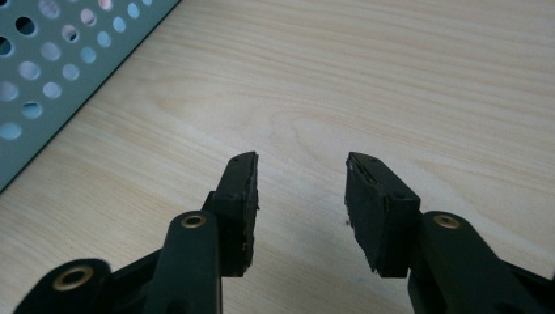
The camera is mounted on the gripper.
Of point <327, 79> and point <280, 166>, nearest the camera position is point <280, 166>.
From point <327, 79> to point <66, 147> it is 165 mm.
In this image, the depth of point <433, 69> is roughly 177 mm.
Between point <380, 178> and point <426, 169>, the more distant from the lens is point <426, 169>.
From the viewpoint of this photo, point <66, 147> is 170 mm away.
